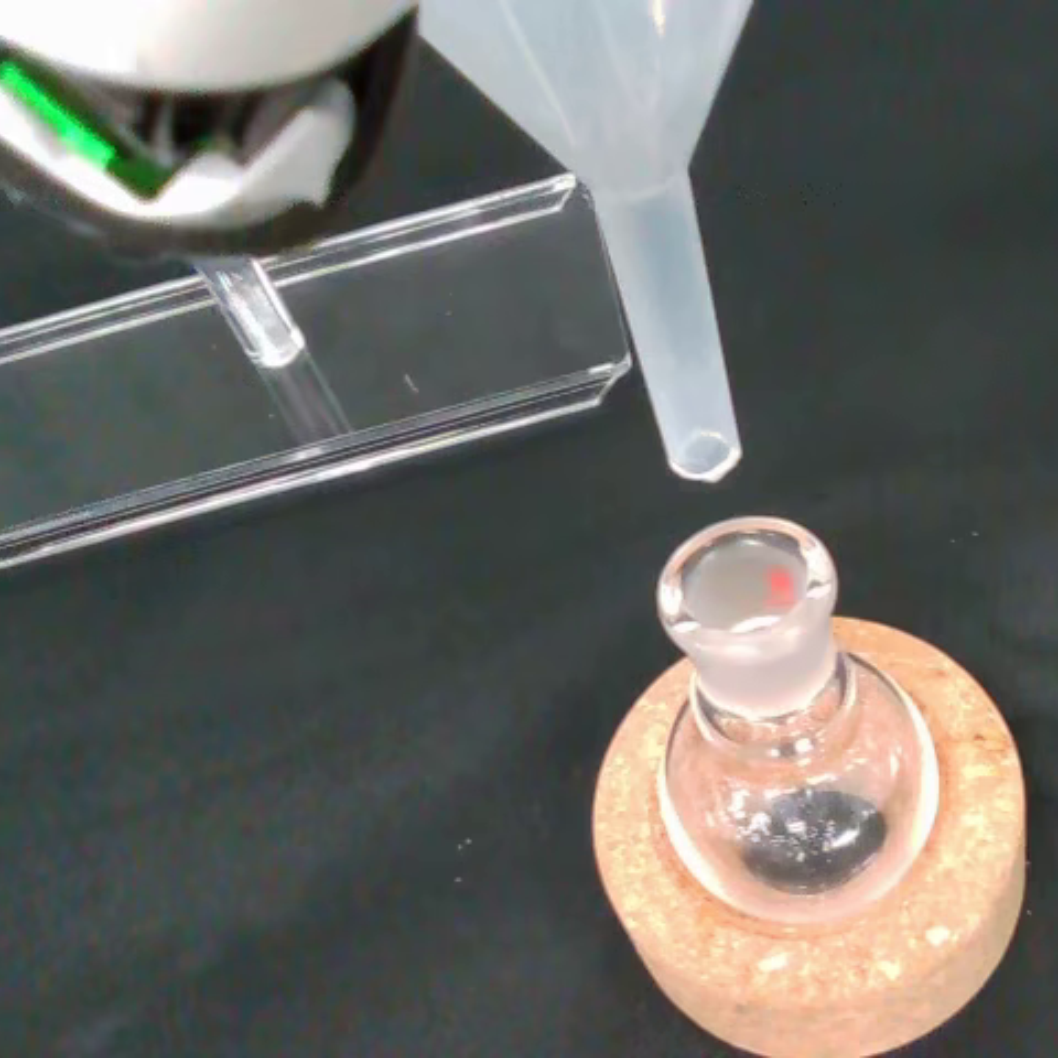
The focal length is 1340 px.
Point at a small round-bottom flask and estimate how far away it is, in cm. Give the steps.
Position in the image: (796, 783)
Endpoints: (677, 721), (924, 721)
Size in the image = 924 - 677 = 247 px
True size: about 4.4 cm
Depth = focal length * true size / size in the image = 1340 * 4.4 / 247 = 23.9 cm
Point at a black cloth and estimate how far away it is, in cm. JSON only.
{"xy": [300, 728], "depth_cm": 31.1}
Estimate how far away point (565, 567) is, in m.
0.328
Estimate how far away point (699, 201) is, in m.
0.413
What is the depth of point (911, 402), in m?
0.342
